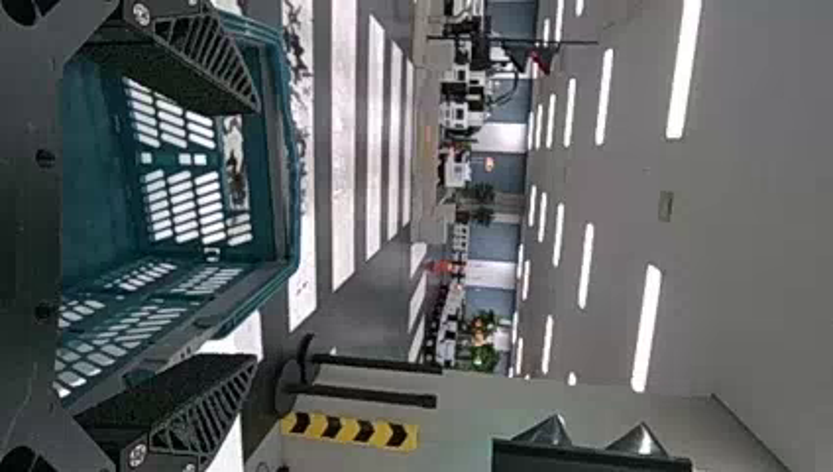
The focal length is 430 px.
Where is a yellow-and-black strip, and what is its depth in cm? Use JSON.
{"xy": [391, 437], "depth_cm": 234.3}
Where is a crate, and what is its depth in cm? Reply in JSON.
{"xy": [181, 231], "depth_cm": 40.0}
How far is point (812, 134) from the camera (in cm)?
214.1
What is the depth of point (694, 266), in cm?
318.2
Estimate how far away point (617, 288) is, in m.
4.86
